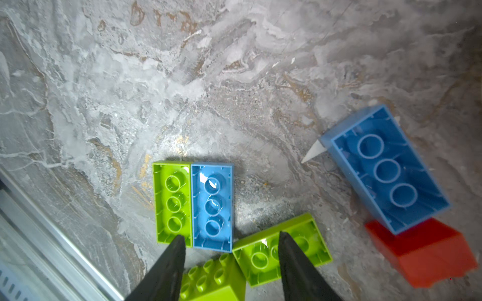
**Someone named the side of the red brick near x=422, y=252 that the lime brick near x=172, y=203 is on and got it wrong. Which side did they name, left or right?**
Right.

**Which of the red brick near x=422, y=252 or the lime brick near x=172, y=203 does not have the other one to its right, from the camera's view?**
The red brick.

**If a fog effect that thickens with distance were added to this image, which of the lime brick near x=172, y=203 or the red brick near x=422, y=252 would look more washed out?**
The lime brick.

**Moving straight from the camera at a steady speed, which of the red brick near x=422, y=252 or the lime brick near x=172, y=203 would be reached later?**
The lime brick.

